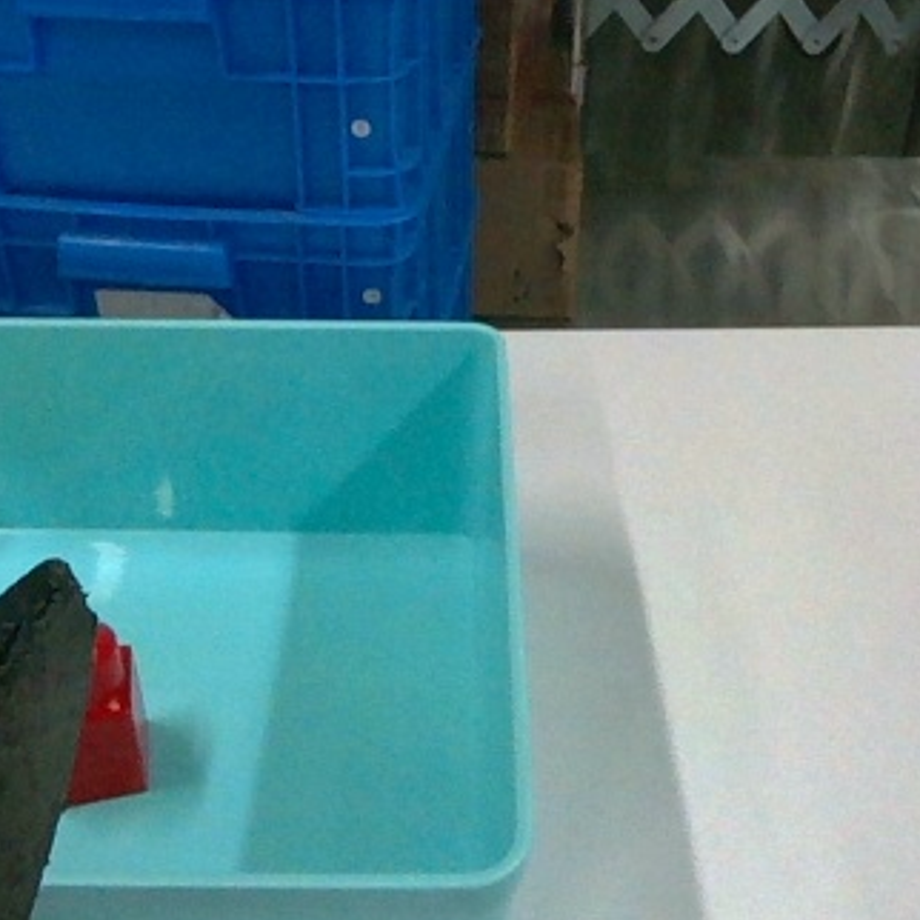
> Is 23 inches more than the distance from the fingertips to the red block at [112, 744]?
Yep.
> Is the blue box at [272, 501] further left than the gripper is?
Yep.
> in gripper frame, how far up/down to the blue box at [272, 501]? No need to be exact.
The TCP, moving up or down in the gripper's frame to center on the blue box at [272, 501], needs to go 9 inches down.
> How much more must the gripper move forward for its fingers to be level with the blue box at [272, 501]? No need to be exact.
The forward offset of the blue box at [272, 501] from the gripper's fingertips along the approach axis is 12 inches.
